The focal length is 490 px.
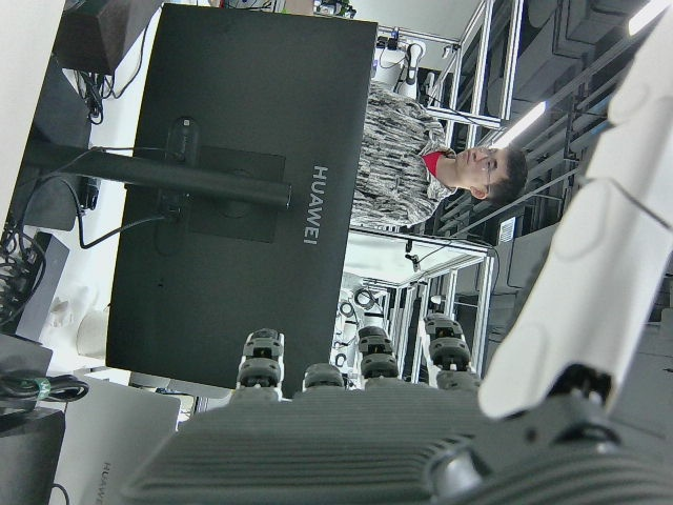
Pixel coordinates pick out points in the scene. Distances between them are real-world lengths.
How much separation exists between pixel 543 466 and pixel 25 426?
2.364 ft

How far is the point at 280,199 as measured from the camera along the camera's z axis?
1.958ft

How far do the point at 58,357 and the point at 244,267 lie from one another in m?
0.371

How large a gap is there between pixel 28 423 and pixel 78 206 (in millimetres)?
298

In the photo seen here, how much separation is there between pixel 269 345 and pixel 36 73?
43.3 centimetres

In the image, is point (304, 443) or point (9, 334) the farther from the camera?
point (9, 334)

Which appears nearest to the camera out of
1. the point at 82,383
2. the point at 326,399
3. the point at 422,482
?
the point at 422,482

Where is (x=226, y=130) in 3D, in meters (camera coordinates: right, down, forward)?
(-0.153, -0.173, 0.674)

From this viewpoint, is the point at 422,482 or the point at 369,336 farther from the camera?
the point at 369,336

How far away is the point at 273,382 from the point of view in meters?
0.197

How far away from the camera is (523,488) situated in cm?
8.0

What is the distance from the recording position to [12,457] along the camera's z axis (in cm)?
59.2

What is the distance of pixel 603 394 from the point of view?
8.8 centimetres

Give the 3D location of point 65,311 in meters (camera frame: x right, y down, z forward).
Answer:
(-0.420, 0.086, 0.752)

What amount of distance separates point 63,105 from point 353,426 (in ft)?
2.137

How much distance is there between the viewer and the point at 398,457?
99 mm

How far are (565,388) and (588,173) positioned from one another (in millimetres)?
46

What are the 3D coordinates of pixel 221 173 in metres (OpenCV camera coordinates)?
(-0.142, -0.102, 0.598)

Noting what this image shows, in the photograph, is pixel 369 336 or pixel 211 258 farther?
pixel 211 258

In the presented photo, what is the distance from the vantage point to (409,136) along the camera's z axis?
2019 mm

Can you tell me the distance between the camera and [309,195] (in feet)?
2.174

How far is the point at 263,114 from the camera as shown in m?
0.671

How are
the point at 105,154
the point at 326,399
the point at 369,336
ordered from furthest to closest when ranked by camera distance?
the point at 105,154 > the point at 369,336 > the point at 326,399
